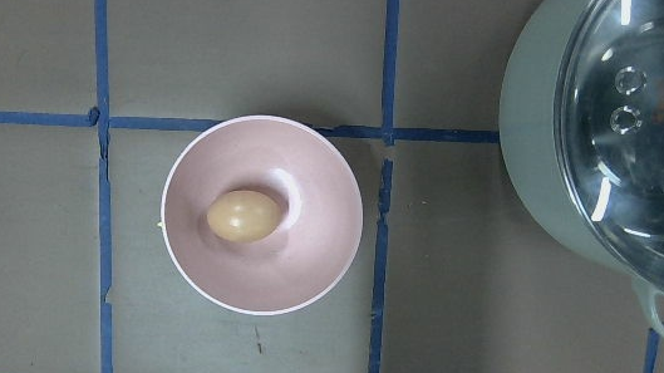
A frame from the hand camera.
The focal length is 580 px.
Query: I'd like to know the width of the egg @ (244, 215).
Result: Maybe 4 cm.
